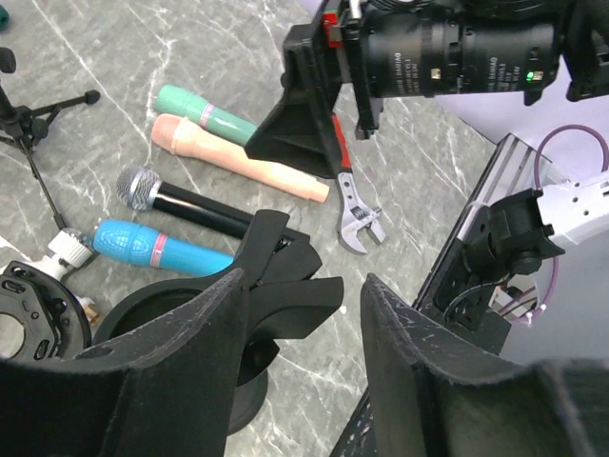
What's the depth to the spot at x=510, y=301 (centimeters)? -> Roughly 55.8 centimeters.
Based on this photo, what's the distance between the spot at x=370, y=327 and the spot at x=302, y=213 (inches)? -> Roughly 17.2 inches.
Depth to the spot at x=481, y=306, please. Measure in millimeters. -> Roughly 545 millimeters.
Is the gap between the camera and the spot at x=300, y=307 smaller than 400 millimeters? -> Yes.
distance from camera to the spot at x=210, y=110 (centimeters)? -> Roughly 54.1 centimeters.
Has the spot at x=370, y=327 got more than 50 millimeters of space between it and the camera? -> Yes.
